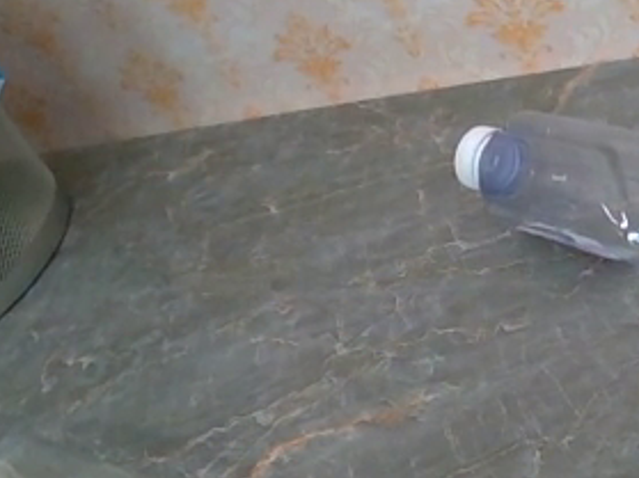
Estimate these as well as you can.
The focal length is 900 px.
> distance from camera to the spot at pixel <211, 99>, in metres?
0.67 metres
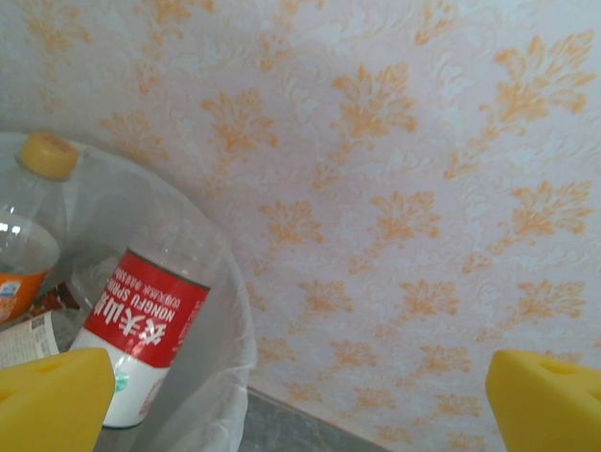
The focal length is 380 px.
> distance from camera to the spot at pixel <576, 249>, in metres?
0.28 metres
